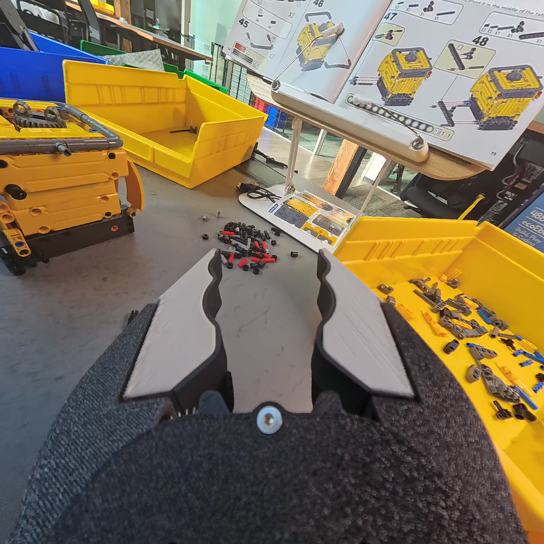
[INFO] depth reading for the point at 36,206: 6.7 in
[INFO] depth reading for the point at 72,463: 1.9 in
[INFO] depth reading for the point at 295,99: 11.1 in
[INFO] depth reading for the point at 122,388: 2.4 in
